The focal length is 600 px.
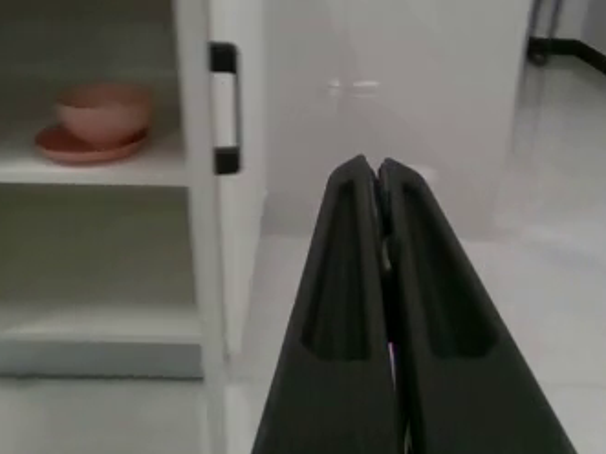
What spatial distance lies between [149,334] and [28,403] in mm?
232

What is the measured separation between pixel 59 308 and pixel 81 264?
110 mm

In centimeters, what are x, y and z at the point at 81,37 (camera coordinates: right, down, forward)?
(-44.4, -37.9, 118.3)

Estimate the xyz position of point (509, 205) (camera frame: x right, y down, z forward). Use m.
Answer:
(0.567, -0.057, 1.602)

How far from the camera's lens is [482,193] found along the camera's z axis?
1.457 metres

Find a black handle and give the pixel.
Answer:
(226, 110)

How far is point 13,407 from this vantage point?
0.973 meters

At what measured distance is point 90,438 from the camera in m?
0.923

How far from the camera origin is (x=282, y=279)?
1286 mm

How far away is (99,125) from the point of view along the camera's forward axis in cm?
86.4

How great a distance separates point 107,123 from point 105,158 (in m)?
0.051

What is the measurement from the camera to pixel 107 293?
3.364ft

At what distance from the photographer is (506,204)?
161.1 cm

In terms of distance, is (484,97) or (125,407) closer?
(125,407)

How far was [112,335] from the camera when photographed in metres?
0.949

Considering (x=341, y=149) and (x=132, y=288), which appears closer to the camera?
(x=132, y=288)

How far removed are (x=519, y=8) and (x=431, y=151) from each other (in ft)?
1.243
